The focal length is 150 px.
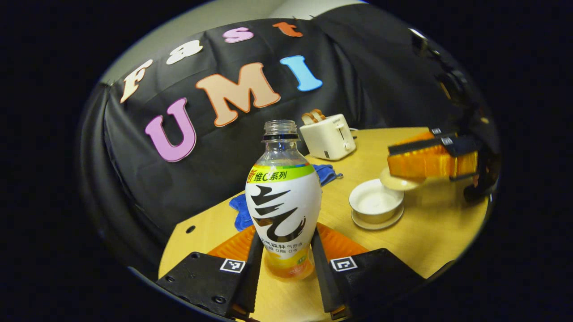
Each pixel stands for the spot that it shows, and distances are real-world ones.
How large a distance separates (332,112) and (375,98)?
0.34 metres

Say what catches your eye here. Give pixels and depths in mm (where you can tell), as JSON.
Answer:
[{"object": "white teacup", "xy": [375, 205]}, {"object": "lid", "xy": [396, 182], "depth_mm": 129}, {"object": "water bottle", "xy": [283, 197]}]

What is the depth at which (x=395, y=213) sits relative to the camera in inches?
6.07

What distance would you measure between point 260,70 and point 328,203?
0.80 meters

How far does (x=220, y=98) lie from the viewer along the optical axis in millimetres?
565

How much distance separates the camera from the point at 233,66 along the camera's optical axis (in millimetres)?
566

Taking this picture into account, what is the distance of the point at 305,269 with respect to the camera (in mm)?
112

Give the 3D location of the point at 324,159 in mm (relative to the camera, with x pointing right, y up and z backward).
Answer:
(158, 18, -568)

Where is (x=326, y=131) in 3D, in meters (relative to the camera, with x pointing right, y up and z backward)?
(0.138, 0.125, -0.466)

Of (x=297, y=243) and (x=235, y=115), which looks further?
(x=235, y=115)

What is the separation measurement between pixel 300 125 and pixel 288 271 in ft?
2.45

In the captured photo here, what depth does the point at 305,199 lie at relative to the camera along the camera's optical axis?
0.283 feet

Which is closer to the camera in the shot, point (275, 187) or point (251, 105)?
point (275, 187)

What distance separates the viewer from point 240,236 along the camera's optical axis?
0.10 m

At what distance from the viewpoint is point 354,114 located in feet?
2.74

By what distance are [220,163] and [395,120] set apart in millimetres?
1076

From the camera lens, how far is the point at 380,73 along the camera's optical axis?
58.3 centimetres
